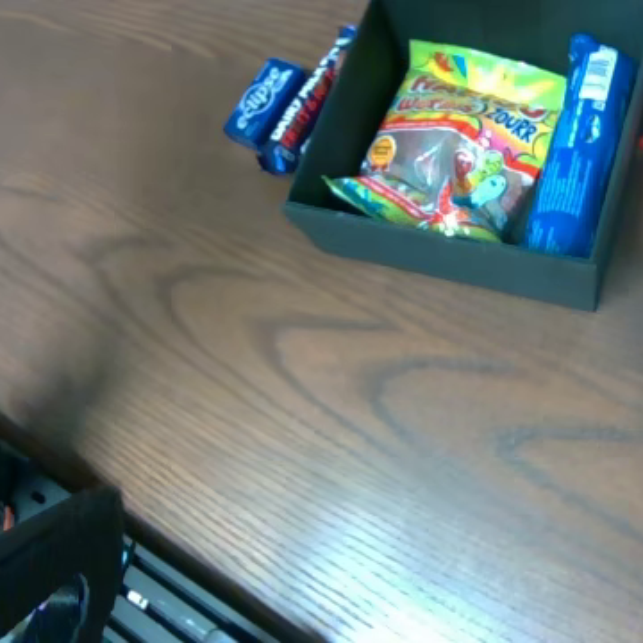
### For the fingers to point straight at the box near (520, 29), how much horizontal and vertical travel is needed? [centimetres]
right 8.5 cm and up 8.8 cm

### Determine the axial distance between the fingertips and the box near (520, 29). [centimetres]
37.7 cm

